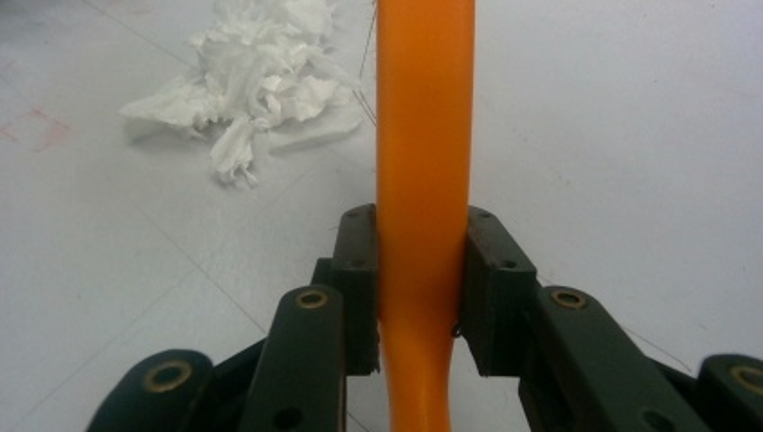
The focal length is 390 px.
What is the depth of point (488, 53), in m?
0.262
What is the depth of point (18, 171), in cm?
22.9
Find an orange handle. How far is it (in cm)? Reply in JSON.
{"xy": [425, 60], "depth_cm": 8.3}
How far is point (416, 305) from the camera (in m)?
0.092
